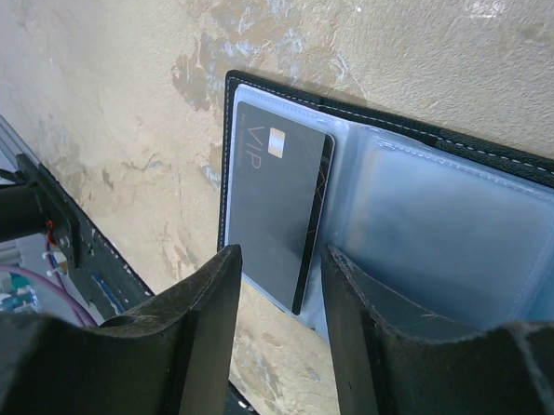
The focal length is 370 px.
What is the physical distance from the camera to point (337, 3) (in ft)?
0.410

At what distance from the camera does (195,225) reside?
230 millimetres

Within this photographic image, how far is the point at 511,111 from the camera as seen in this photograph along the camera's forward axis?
3.80 inches

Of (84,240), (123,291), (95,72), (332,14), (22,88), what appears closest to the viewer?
(332,14)

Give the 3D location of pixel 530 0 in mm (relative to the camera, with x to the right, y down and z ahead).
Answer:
(62, -51, 88)

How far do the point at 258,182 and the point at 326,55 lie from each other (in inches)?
2.39

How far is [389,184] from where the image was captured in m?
0.121

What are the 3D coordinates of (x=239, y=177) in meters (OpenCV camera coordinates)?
(-0.017, -0.014, 0.173)

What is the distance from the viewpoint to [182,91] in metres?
0.204

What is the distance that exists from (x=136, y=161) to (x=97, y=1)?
0.111 m

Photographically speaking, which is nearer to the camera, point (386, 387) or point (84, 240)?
point (386, 387)

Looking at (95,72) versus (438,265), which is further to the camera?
(95,72)

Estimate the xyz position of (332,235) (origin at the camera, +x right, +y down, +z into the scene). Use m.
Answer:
(0.022, 0.011, 0.144)

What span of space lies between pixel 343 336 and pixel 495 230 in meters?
0.052

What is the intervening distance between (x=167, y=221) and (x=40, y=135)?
290 mm

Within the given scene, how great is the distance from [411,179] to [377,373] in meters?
0.070

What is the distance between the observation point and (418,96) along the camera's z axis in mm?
113

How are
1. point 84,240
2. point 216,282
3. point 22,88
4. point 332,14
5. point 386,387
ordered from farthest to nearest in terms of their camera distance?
point 22,88 → point 84,240 → point 332,14 → point 216,282 → point 386,387

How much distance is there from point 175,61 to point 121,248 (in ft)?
0.656

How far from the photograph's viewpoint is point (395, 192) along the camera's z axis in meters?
0.121

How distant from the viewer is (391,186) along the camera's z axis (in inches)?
4.76

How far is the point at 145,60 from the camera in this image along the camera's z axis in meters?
0.223

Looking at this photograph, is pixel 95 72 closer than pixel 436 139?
No
